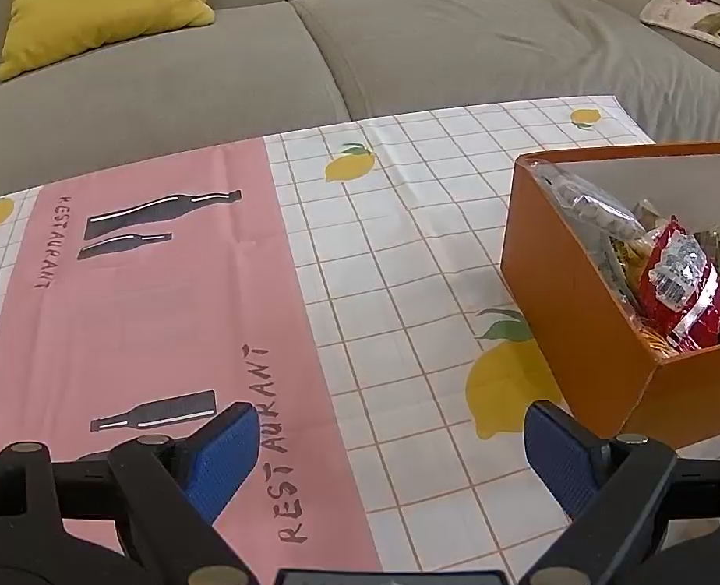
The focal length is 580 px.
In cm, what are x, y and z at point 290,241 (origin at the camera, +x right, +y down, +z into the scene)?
(-6.6, -4.7, 54.2)

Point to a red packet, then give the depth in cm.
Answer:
(681, 288), 37.4 cm

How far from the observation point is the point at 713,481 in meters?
0.081

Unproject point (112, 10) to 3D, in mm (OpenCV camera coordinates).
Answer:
(-474, -526, 934)

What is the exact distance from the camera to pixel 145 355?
0.446m

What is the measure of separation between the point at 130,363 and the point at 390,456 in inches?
8.67

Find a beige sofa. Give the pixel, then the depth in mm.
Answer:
(248, 66), 852 mm

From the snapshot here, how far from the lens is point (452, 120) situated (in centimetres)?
71.1

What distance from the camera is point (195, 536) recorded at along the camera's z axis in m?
0.071

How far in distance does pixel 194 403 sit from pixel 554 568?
1.247ft

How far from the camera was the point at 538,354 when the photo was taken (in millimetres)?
429

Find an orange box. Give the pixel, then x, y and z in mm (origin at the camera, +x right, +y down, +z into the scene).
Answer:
(584, 315), at (142, 15, 350)

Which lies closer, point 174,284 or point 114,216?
point 174,284

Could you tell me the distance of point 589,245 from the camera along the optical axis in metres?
0.422

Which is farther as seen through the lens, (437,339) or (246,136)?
(246,136)

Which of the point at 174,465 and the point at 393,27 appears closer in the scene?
the point at 174,465

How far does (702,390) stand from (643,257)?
14.2 centimetres

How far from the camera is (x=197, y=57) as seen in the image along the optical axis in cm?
87.9

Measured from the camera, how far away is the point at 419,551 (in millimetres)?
324

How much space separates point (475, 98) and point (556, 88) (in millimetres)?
139
